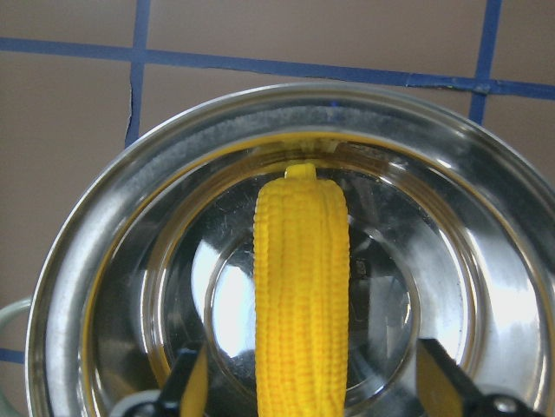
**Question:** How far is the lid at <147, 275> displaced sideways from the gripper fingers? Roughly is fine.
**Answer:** 8 cm to the left.

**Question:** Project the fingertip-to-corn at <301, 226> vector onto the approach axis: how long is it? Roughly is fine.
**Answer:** Roughly 4 cm.

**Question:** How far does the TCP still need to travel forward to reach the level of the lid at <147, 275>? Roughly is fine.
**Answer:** Roughly 6 cm.

